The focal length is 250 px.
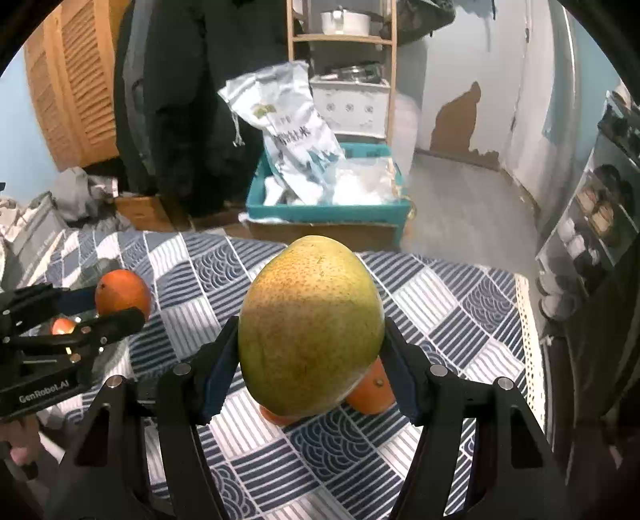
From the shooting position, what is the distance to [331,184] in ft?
1.742

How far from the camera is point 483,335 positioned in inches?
10.83

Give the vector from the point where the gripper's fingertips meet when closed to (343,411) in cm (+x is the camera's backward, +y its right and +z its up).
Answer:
(-11.7, 3.9, -14.1)

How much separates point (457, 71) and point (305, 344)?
1645 millimetres

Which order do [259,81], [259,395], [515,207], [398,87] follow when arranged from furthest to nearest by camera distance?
1. [515,207]
2. [398,87]
3. [259,81]
4. [259,395]

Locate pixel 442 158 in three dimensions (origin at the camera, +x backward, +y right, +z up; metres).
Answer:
(-1.382, 0.885, 0.669)

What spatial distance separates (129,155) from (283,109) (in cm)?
49.4

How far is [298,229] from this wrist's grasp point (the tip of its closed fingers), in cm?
42.0

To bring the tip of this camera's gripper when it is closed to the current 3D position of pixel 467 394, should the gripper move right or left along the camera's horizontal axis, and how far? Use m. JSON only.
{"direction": "right", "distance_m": 0.053}

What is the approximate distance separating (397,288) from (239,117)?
461 millimetres

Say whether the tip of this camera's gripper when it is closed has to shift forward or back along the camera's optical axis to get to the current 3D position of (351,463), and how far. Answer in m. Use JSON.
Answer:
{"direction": "forward", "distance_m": 0.071}

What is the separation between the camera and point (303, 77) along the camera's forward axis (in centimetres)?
48.2

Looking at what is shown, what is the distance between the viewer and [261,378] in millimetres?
87

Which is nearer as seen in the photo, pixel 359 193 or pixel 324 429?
pixel 324 429

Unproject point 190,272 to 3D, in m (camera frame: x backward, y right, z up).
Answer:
(-0.360, -0.190, -0.021)

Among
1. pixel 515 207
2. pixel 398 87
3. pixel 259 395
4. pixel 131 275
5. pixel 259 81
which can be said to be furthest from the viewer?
pixel 515 207

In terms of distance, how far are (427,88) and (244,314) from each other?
1.593 metres

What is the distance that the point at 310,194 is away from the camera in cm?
54.6

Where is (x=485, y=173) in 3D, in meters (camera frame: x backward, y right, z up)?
(-1.282, 1.179, 0.575)

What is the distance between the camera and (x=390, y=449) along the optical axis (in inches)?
8.16

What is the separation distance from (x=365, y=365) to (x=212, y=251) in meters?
0.350

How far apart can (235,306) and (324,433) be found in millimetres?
208

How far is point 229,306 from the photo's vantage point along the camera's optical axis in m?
0.335

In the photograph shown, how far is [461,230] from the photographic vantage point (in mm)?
951

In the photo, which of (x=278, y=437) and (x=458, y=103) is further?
(x=458, y=103)

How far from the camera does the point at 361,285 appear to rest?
9.9 centimetres

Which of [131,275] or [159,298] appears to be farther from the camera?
[159,298]
